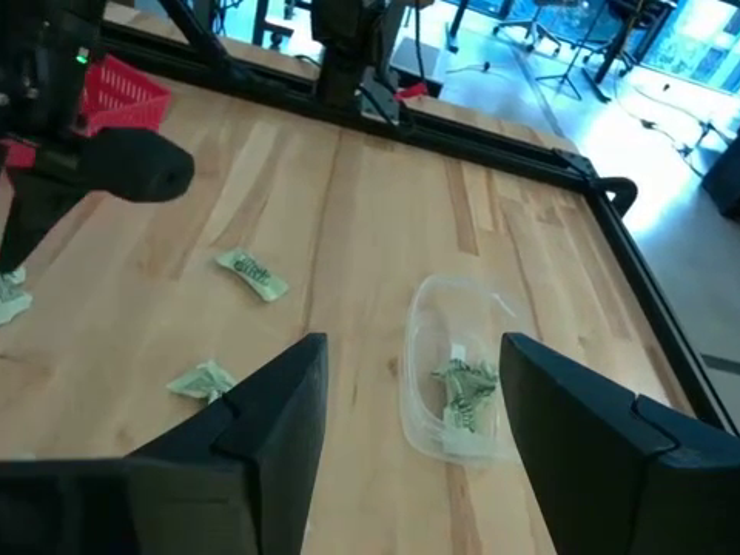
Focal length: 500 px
Query: Locate any bin and estimate the distance from the camera (centimetres).
Result: (418, 309), 43 cm
Query: The point at (714, 131) — depth?
Result: 371 cm
